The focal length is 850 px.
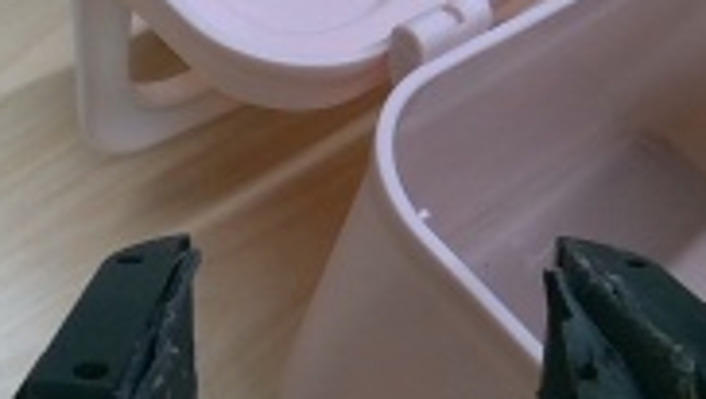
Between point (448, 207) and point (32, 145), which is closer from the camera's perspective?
point (448, 207)

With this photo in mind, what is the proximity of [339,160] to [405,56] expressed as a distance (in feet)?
0.458

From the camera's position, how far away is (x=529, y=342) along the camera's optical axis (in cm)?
13.4

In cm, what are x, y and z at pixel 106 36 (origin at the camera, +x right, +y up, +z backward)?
(-6.6, 4.4, -22.6)

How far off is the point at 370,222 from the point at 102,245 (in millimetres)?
137

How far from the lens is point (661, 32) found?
25.8 centimetres

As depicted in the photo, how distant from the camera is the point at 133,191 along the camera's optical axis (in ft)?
0.903

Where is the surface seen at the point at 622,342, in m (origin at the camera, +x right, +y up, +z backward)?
(0.028, -0.015, -0.090)

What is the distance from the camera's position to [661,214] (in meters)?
0.325

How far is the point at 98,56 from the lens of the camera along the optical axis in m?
0.231

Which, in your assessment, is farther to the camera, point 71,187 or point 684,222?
point 684,222

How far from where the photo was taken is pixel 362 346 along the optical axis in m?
0.175

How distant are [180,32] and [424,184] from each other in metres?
0.069

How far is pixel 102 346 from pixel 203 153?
218 mm

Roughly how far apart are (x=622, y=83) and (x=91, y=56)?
0.164m

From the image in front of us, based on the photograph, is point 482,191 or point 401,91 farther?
point 482,191

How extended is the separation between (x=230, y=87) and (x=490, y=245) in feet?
0.476

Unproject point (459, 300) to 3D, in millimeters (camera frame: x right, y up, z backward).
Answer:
(17, -17, -138)

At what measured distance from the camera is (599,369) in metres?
0.089

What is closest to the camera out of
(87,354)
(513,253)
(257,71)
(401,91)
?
(87,354)

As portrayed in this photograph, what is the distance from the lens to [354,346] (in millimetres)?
179

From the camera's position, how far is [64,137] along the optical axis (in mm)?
280

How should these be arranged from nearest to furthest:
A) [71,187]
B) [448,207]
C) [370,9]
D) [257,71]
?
1. [257,71]
2. [370,9]
3. [448,207]
4. [71,187]
